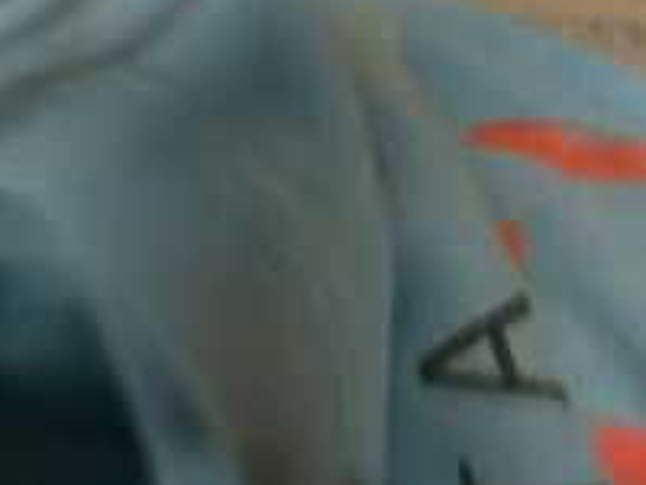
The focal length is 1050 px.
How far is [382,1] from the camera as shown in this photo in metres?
0.166

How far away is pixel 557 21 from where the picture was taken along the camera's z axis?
0.170 m

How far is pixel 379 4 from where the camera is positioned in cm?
16.5

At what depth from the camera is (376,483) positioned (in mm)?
128

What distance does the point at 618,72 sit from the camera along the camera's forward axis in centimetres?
16.9
